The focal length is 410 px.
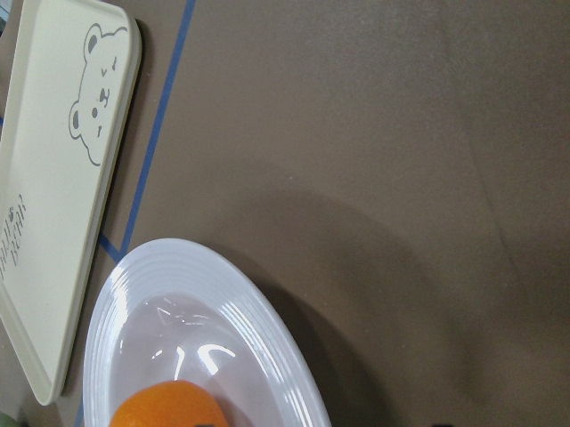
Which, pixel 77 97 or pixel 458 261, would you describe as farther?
pixel 77 97

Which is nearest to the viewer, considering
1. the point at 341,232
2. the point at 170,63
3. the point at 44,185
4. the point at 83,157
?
the point at 341,232

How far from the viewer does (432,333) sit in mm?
158

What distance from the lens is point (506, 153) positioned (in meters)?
0.142

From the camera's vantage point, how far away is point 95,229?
330 mm

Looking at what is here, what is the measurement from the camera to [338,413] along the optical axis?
185mm

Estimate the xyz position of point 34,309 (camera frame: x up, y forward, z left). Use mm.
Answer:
(-103, 435, 267)

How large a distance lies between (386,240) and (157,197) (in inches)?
6.85

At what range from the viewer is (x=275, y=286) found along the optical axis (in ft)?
0.691

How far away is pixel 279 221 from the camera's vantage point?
210mm

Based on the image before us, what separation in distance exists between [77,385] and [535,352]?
0.368 m

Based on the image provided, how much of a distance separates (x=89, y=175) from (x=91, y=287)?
0.314 ft

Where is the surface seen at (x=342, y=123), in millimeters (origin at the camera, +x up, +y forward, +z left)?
(40, 186, -26)

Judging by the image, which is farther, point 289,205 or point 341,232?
point 289,205

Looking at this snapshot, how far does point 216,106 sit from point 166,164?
0.198ft

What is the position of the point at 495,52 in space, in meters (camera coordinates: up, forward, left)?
(0.056, 0.145, -0.075)

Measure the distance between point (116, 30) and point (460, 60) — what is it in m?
0.277

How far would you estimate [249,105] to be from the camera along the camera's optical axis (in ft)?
0.741

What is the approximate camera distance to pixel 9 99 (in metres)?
0.474

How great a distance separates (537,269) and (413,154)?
0.060 metres

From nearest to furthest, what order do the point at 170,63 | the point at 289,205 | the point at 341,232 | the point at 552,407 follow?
the point at 552,407 < the point at 341,232 < the point at 289,205 < the point at 170,63

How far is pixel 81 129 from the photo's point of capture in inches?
14.33
